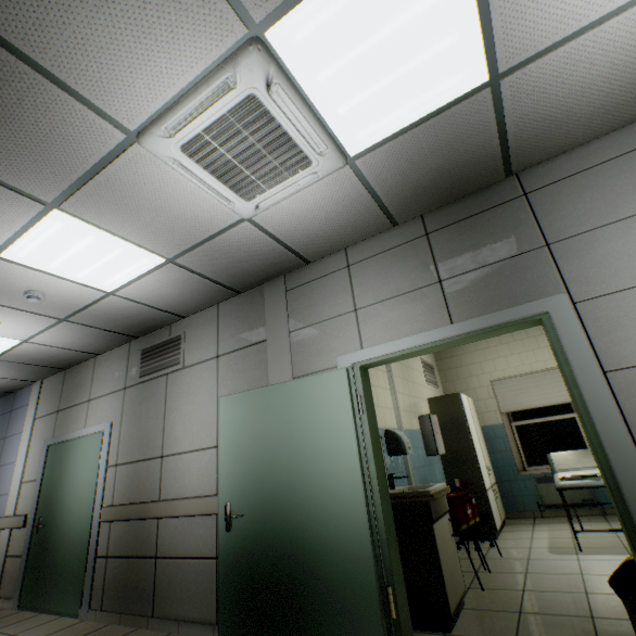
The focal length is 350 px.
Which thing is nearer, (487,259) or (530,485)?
(487,259)

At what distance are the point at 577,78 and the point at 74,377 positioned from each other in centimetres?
724

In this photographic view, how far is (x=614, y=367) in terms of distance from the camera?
2.16 metres

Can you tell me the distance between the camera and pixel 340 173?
2.61m

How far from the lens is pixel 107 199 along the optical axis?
2.62 metres

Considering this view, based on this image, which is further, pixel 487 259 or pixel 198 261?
pixel 198 261

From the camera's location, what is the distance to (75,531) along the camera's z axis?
4689 mm

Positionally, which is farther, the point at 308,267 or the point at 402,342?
the point at 308,267

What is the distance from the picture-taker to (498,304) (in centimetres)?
263

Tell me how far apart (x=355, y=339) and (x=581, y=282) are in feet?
5.81

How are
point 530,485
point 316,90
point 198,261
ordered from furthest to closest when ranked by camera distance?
point 530,485 > point 198,261 > point 316,90

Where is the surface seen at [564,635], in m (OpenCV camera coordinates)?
(1.74, 2.23, 2.44)

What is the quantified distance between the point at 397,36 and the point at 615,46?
1.31 metres

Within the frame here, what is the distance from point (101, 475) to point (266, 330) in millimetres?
3131

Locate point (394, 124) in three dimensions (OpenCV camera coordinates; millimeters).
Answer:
(510, -1285, 2263)

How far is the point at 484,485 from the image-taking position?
526cm

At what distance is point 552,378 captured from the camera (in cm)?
640

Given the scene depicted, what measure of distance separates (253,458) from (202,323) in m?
1.96

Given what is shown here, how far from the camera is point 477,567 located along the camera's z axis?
4029 millimetres

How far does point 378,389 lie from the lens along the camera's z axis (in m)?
4.35

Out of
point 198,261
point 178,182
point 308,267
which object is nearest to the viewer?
point 178,182

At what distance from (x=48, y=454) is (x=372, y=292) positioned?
19.1ft

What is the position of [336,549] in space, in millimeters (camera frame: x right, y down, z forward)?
(149, 1755, 2667)
